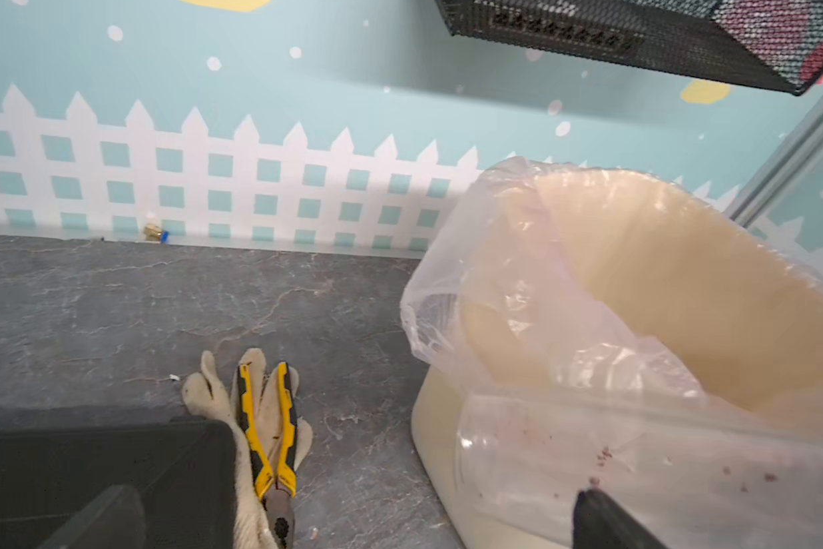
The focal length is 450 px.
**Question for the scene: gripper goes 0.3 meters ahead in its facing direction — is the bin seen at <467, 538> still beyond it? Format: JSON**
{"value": false}

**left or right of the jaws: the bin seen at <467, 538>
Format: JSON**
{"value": "right"}

